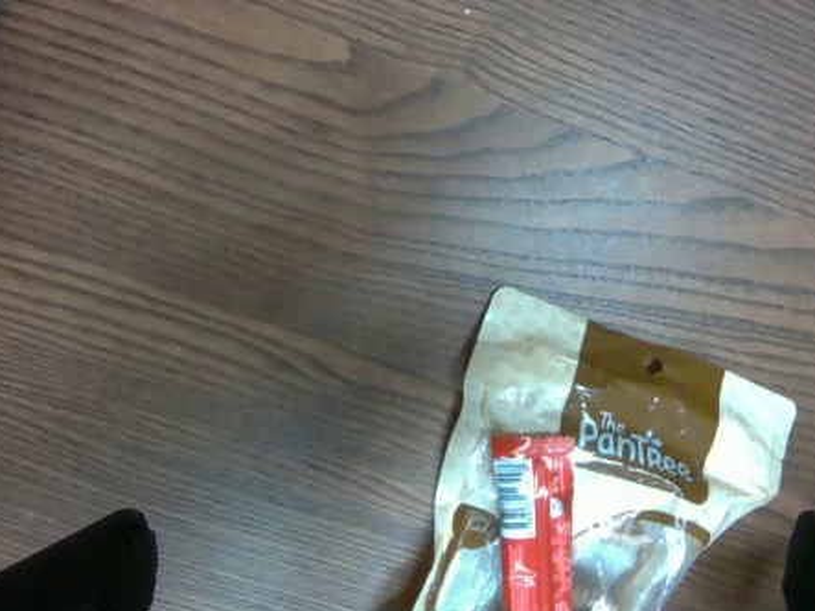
Counting pixel columns from the left edge, does the red wrapper sit in a lower-numbered column than the beige packet at 677,426? yes
From the camera's view, which way, left or right, would the gripper need to slide to meet the beige packet at 677,426? right
